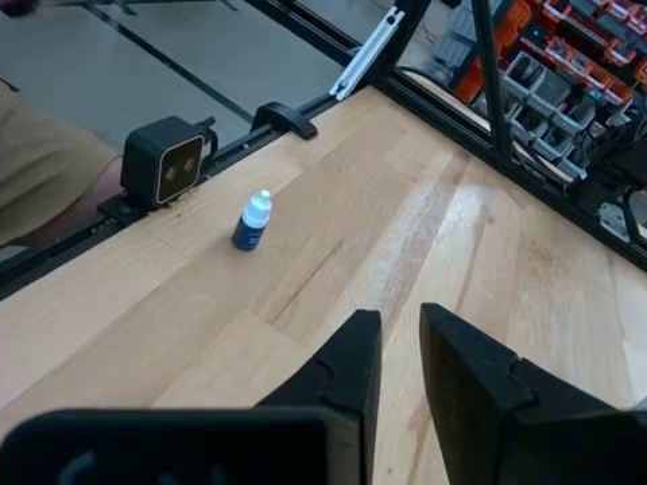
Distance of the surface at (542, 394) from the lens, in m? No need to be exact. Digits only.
0.06

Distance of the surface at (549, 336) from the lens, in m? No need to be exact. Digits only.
0.39

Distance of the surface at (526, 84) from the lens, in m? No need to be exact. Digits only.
1.96

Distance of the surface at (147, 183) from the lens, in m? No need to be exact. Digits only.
0.29

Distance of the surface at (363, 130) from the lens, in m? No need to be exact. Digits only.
0.53

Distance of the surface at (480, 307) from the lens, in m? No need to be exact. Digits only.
0.38

